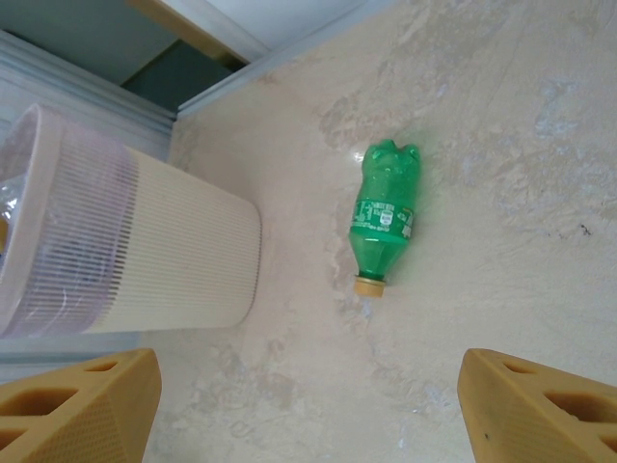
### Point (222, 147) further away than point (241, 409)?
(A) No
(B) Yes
B

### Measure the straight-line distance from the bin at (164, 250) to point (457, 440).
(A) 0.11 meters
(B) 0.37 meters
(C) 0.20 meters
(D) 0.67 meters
B

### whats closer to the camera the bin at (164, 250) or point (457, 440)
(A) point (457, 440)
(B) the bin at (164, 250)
A

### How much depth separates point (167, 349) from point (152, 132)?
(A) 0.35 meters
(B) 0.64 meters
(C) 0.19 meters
C

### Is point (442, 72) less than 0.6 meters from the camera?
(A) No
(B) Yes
B

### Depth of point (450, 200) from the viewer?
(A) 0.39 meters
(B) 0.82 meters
A

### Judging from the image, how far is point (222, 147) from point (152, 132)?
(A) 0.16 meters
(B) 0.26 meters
B

